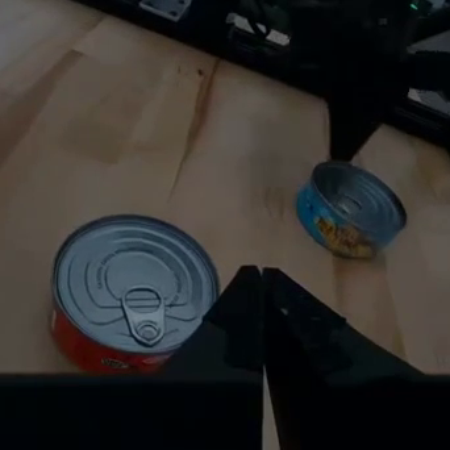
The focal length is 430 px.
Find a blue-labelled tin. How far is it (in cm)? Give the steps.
Position in the image: (350, 211)
Edge pixels: (306, 182), (392, 239)
Apparent size = √((392 - 306)² + (239 - 182)²) = 103 px
Physical size ≈ 8.0 cm
Depth = focal length · physical size / apparent size = 430 · 8.0 / 103 = 33.4 cm
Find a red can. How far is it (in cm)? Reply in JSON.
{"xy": [134, 286], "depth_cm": 21.3}
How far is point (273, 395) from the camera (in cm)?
9.0
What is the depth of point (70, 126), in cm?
33.5
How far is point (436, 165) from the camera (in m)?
0.53
